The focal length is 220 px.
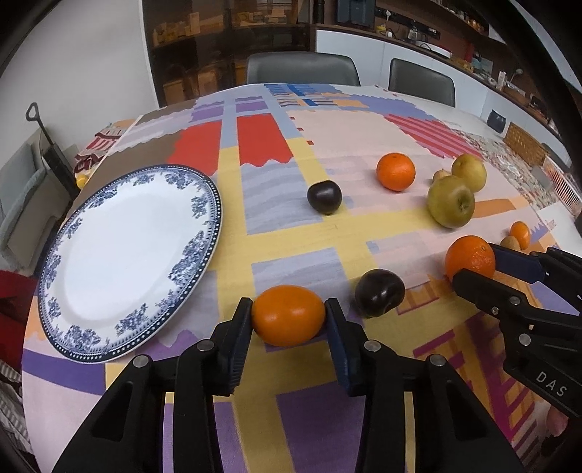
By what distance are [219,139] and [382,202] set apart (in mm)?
229

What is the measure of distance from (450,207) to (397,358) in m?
0.146

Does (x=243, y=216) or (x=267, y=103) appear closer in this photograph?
(x=243, y=216)

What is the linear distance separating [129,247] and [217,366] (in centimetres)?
14.7

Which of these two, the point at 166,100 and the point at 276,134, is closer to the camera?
the point at 276,134

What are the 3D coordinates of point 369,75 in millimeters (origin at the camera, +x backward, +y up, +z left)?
(-892, 933, -440)

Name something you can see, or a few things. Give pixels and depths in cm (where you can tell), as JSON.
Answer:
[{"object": "blue-patterned white plate", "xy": [91, 255]}, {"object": "smooth oval orange fruit", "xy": [288, 315], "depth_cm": 9.9}, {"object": "dark plum", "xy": [379, 292], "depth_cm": 11.4}]

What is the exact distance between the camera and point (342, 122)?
31.4 cm

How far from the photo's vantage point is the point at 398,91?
2.213 feet

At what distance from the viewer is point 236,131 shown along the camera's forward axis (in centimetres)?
28.8

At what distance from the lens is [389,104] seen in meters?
0.423

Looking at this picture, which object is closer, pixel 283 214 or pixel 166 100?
pixel 283 214

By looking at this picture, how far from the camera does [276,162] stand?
23.1 cm

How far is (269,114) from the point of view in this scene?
0.334m

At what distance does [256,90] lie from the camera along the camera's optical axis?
0.462 meters

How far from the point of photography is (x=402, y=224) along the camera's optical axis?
17.6cm

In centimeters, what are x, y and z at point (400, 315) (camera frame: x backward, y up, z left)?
(-12.8, -4.4, -7.3)

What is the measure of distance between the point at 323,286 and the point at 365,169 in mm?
154
